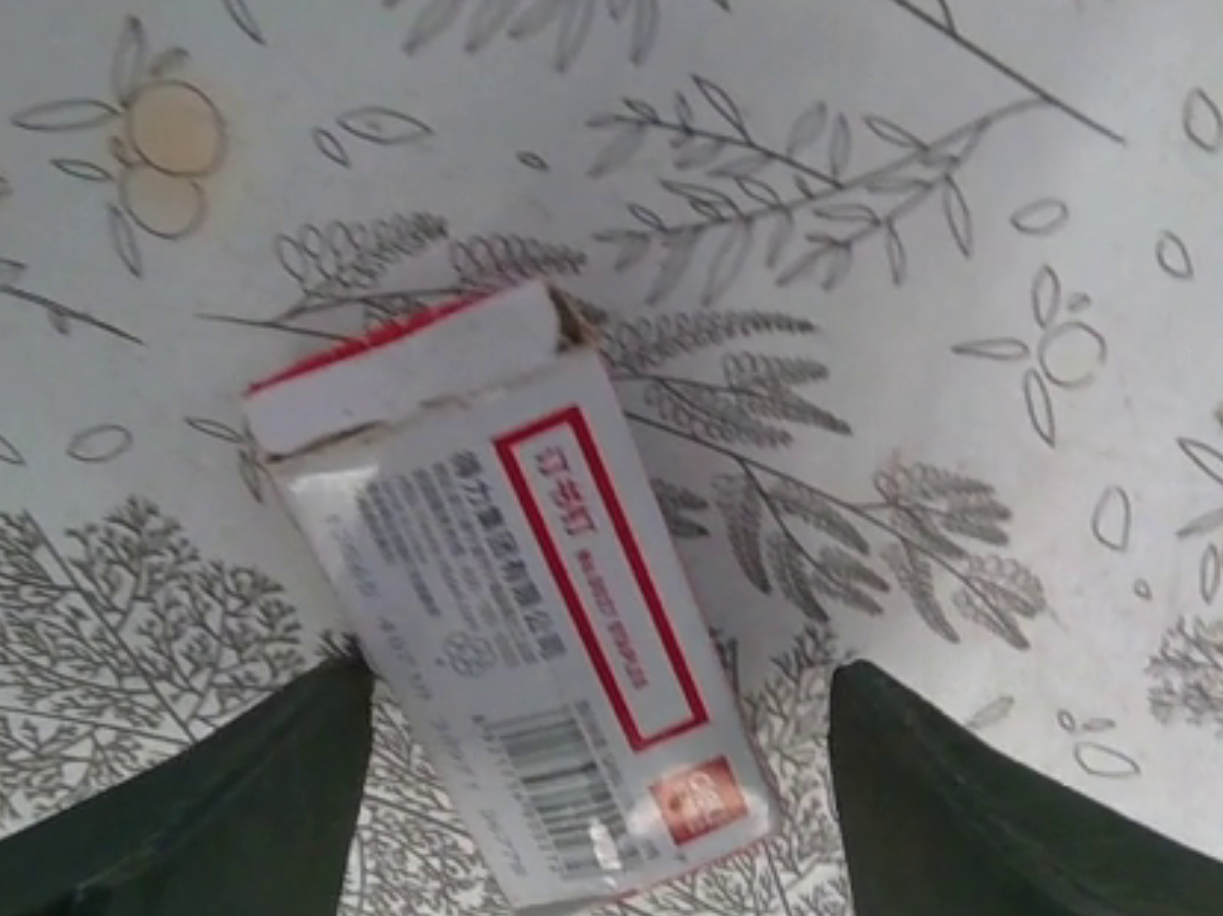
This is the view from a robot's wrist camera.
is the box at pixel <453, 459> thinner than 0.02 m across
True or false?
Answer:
False.
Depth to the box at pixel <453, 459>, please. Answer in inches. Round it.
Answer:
Roughly 5 in.
